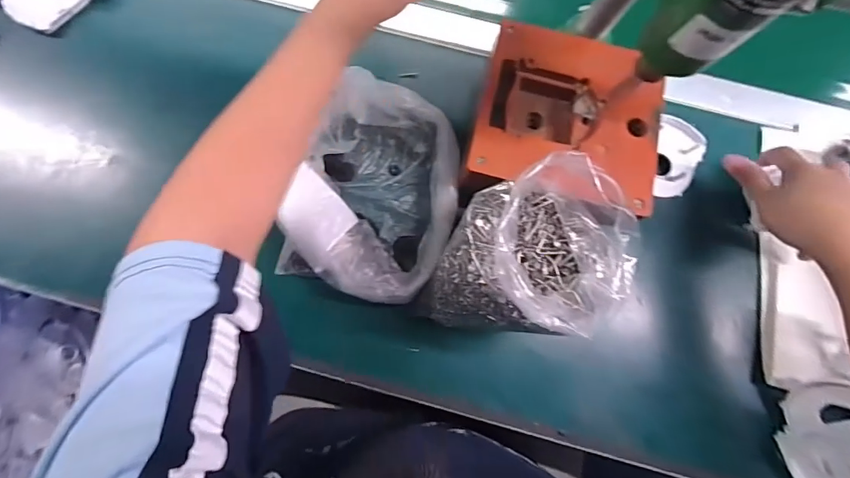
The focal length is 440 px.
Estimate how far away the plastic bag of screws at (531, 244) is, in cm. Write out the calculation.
Edge pixels: (434, 271), (635, 271)
Real size ≈ 15.7 cm
Size in the image = 635 - 434 = 201 px
Distance = focal length · real size / size in the image = 440 · 15.7 / 201 = 34.4 cm
